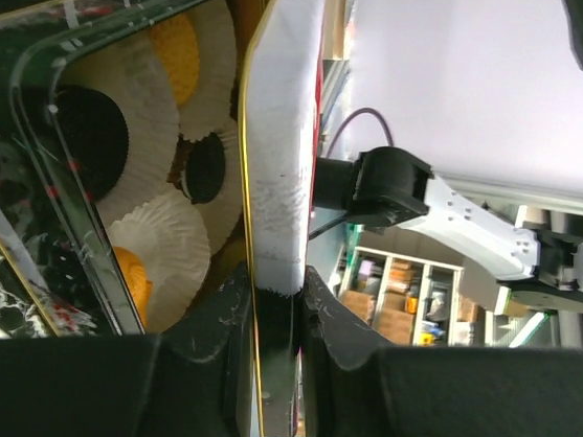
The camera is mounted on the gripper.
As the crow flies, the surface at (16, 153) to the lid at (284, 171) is 0.069 metres.
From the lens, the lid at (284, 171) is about 0.087 metres away.
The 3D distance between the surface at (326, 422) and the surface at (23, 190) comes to 0.098 metres.
